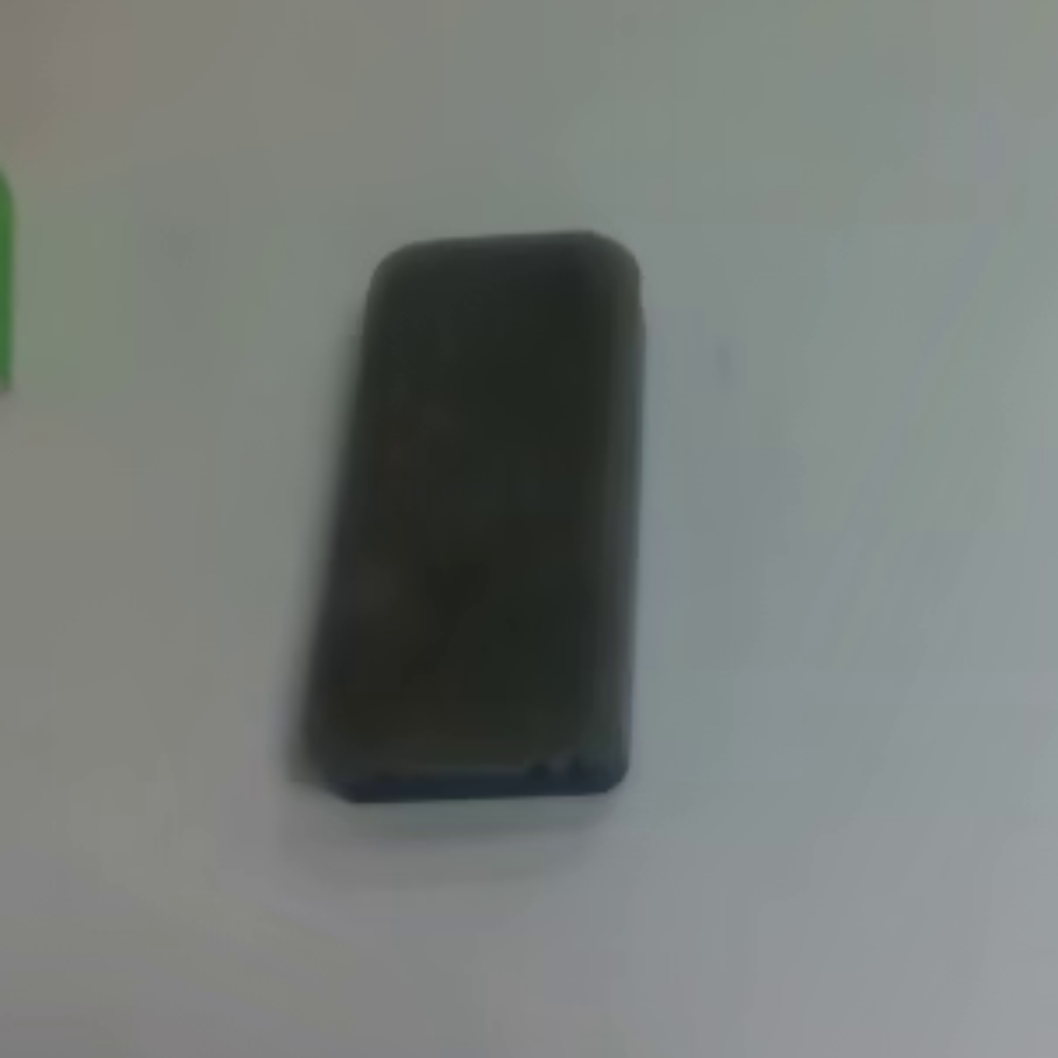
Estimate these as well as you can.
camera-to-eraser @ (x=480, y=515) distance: 344 mm
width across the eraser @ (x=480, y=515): 50 mm
